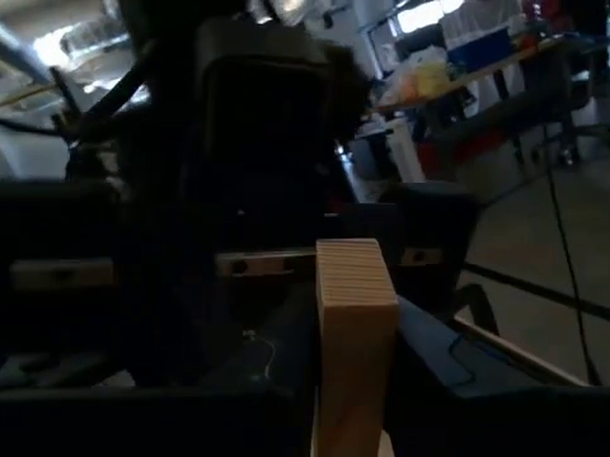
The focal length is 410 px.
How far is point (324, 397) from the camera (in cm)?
8.1
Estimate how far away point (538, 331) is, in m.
1.810
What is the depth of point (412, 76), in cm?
308.2
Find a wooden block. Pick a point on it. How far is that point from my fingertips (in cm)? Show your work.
Where the fingertips would meet: pixel (347, 300), depth ~ 10.9 cm
Wooden block: pixel (359, 311), depth ~ 7.5 cm
Forward = object depth - fingertip depth = 7.5 - 10.9 = -3.4 cm
Right of the fingertips ~ -0.1 cm
Down from the fingertips ~ -0.4 cm
Distance = sqrt(forward**2 + right**2 + down**2) = sqrt((-3.4)**2 + (-0.1)**2 + (-0.4)**2) = 3.4 cm
